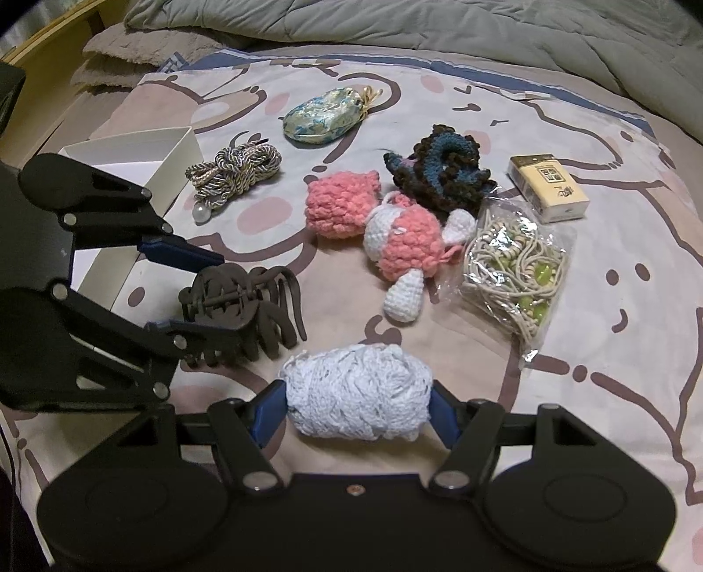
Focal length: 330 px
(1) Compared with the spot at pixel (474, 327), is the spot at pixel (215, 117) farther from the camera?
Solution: Yes.
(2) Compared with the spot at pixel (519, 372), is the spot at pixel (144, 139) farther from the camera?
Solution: Yes.
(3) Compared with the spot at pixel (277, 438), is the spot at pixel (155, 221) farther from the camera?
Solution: No.
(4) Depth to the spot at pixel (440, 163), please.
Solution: Roughly 229mm.
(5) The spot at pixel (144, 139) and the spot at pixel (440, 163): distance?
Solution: Roughly 348mm.
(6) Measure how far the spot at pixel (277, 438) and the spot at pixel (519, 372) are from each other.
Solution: Roughly 158mm.
